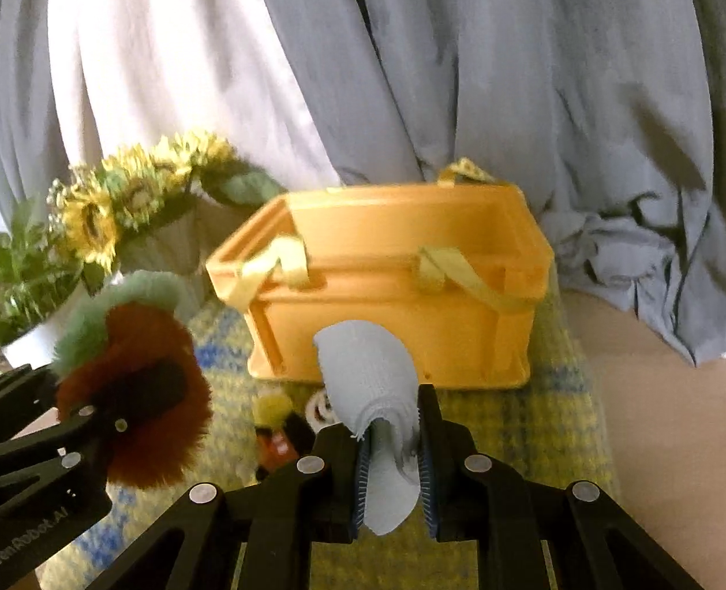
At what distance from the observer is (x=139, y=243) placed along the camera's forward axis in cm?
35.6

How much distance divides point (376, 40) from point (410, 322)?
0.320 m

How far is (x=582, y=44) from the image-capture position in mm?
269

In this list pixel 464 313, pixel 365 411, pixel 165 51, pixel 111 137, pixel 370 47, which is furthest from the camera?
pixel 111 137

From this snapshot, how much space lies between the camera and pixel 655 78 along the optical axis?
8.32 inches

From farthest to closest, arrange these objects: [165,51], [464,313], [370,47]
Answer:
1. [165,51]
2. [370,47]
3. [464,313]

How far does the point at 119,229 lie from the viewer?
30.3cm

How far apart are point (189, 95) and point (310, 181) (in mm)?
236

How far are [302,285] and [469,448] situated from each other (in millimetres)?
213

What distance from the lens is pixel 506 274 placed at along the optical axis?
237 millimetres

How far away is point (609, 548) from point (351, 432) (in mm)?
67

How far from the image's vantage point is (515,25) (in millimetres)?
264

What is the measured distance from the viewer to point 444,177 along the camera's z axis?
38.4 cm

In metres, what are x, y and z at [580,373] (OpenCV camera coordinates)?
(0.219, 0.080, 0.306)

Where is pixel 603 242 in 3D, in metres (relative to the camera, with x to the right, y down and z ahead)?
(0.311, -0.070, 0.383)

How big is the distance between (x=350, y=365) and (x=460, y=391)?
253 millimetres

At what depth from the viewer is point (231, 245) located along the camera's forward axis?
0.322 meters

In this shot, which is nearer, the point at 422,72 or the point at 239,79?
the point at 422,72

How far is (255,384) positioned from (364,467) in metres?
0.301

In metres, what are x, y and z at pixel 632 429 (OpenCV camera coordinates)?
(0.248, 0.125, 0.243)

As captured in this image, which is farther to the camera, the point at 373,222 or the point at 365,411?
the point at 373,222

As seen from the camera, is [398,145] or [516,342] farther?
[398,145]

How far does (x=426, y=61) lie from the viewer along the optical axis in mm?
339
